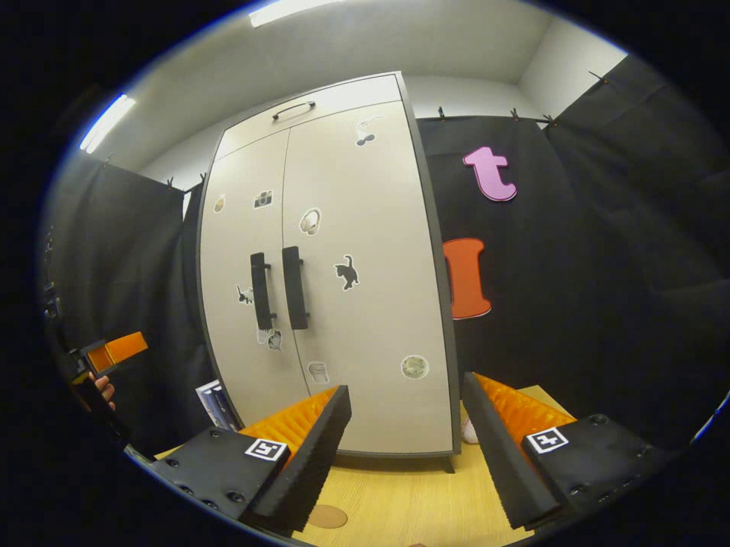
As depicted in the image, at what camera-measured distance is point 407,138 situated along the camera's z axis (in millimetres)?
386

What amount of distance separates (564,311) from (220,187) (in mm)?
1226

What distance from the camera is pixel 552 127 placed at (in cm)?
69.6

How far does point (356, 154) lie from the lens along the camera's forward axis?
0.405 m

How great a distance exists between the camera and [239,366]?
0.453 meters

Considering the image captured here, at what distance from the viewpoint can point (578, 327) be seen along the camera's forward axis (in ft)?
2.193

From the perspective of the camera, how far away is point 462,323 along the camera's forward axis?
826 mm

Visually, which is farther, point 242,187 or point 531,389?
point 531,389

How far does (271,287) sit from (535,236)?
0.895 metres

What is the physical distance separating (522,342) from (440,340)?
65.5cm

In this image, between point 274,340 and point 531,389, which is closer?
point 274,340

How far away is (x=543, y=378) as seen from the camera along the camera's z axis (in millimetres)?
723

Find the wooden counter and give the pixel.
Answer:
(398,494)

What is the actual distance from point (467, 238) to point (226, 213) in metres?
0.773

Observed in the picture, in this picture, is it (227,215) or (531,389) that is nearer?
(227,215)

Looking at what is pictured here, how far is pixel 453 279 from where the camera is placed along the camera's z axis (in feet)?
2.703

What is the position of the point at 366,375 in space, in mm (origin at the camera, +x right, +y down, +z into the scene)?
(-2, 196, 378)

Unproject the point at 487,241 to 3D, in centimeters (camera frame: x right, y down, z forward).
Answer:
(44.4, -13.5, 80.4)
